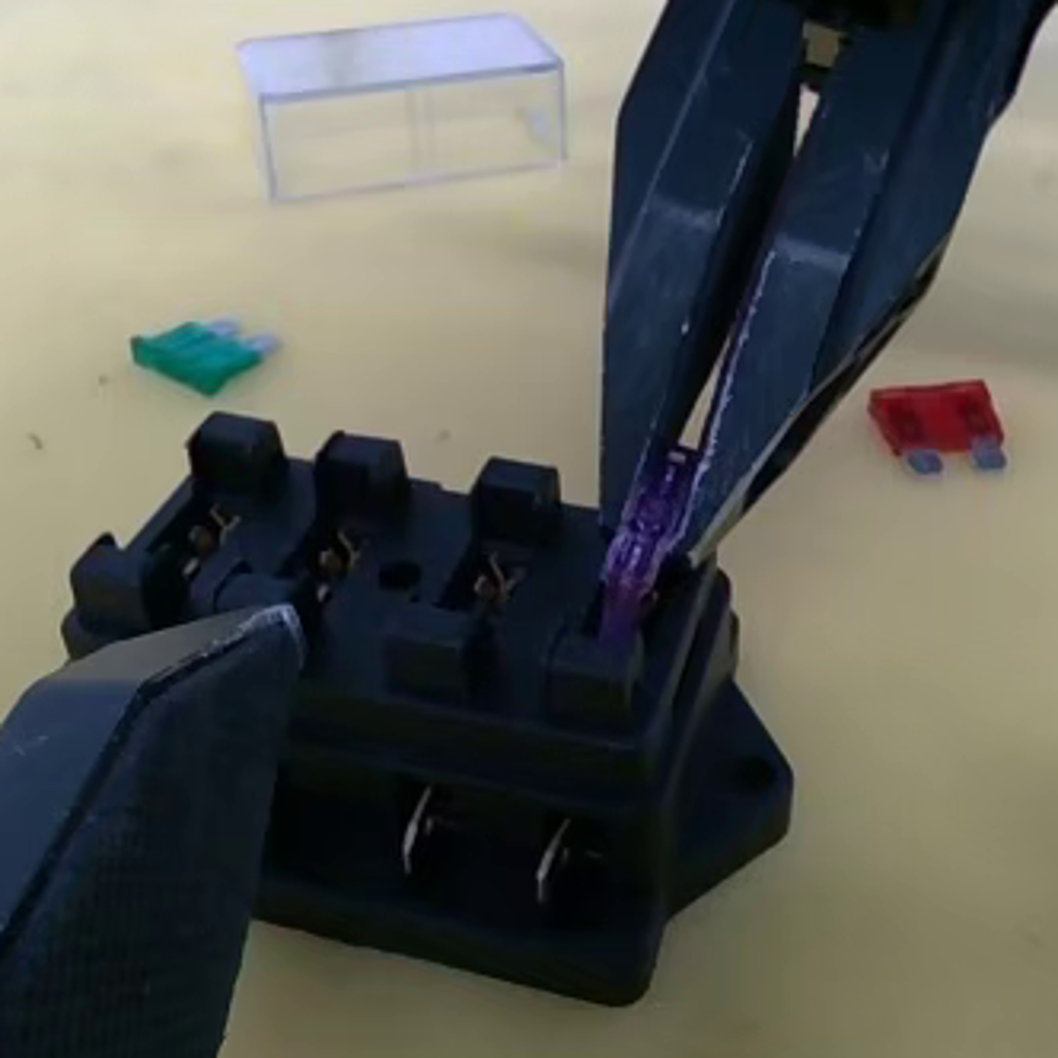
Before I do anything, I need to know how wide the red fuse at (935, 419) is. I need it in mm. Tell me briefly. The red fuse at (935, 419) is roughly 21 millimeters across.
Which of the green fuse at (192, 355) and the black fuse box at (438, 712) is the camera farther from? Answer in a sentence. Measured from the camera, the farther of the green fuse at (192, 355) and the black fuse box at (438, 712) is the green fuse.
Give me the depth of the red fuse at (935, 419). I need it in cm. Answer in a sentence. The distance from the camera to the red fuse at (935, 419) is 20.8 centimeters.
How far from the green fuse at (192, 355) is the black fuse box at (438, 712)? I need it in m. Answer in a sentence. The vector from the black fuse box at (438, 712) to the green fuse at (192, 355) has a length of 0.126 meters.
